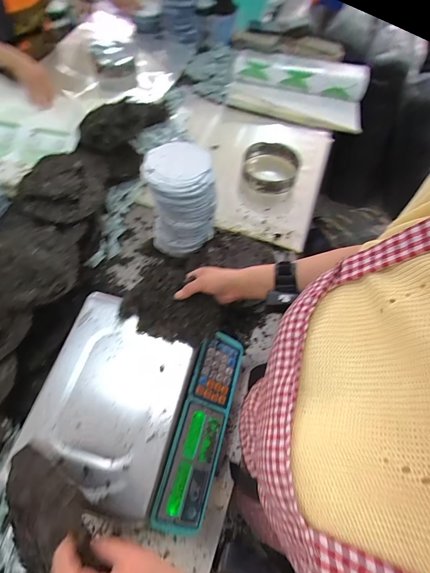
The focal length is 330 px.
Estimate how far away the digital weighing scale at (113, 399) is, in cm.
58.9
